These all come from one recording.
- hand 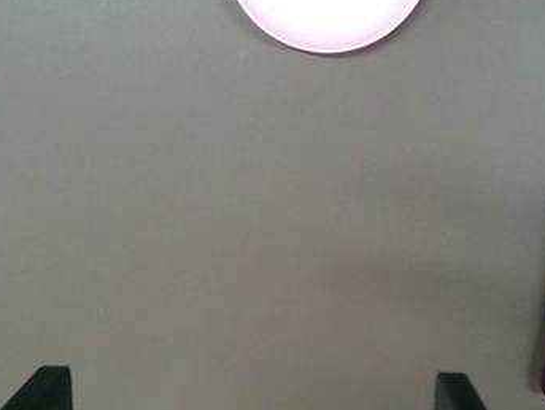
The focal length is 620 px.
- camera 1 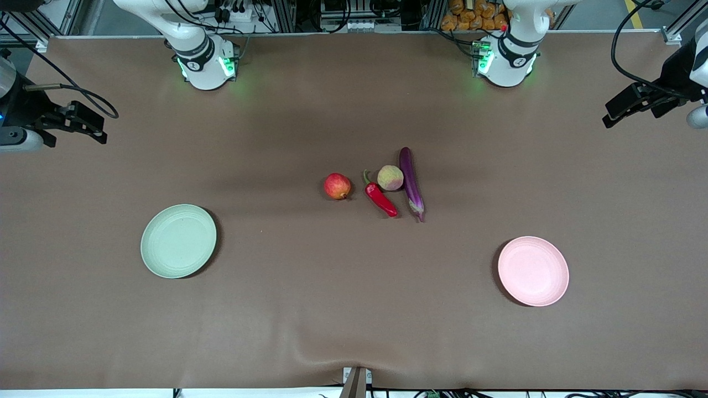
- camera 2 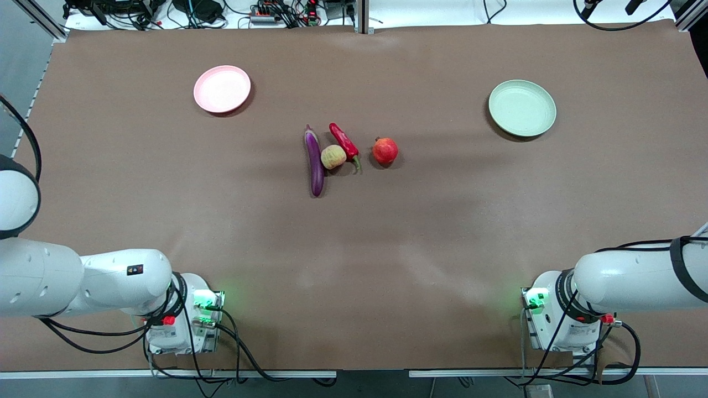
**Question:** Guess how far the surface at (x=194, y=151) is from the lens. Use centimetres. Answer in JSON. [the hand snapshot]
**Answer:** {"estimate_cm": 63.2}

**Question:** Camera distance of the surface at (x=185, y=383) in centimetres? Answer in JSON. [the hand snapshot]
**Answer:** {"estimate_cm": 69.0}

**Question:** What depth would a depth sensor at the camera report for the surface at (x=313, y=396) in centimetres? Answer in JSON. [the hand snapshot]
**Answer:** {"estimate_cm": 68.6}

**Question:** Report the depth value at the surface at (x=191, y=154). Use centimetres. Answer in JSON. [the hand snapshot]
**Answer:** {"estimate_cm": 63.3}

